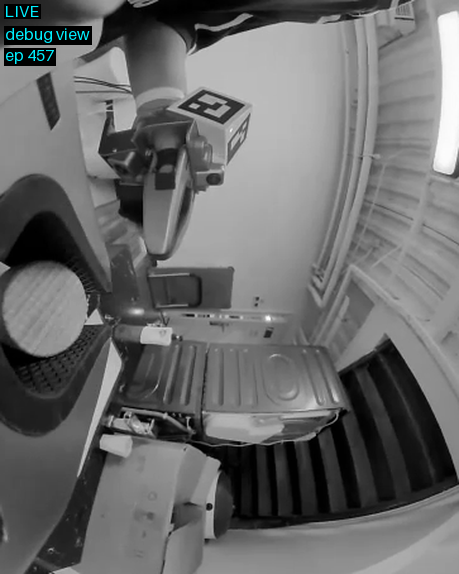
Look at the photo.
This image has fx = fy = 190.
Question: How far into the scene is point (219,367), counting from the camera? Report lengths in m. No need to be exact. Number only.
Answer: 1.1

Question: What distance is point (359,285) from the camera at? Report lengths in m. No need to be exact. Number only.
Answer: 1.8

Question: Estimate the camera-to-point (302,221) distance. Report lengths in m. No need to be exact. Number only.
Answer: 2.3

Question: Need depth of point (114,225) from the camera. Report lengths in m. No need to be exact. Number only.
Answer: 1.8

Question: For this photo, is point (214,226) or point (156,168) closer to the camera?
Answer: point (156,168)

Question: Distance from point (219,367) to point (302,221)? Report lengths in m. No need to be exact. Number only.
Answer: 2.0

